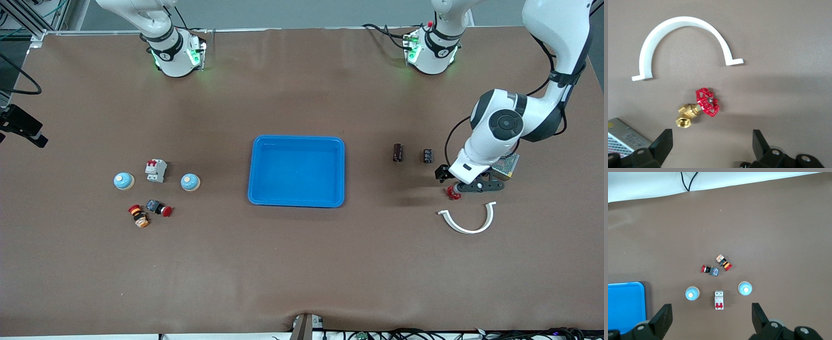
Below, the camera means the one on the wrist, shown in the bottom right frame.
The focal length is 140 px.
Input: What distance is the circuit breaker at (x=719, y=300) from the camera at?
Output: 57.1 cm
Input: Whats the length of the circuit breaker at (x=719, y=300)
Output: 7.7 cm
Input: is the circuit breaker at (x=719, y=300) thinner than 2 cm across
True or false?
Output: false
